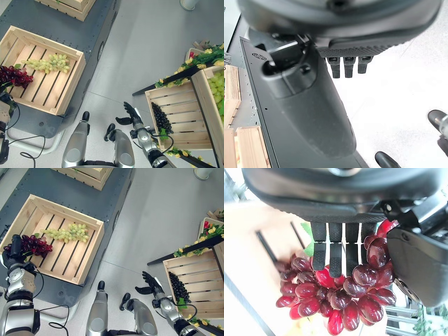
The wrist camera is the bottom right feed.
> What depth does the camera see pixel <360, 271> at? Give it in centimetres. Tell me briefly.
Roughly 8.2 centimetres from the viewpoint.
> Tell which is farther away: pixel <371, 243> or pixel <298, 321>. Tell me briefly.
My answer is pixel <298, 321>.
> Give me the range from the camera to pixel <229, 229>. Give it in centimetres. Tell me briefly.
The camera is 14.8 centimetres from pixel <229, 229>.
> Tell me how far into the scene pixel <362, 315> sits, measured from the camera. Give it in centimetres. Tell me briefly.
The depth is 10.6 centimetres.
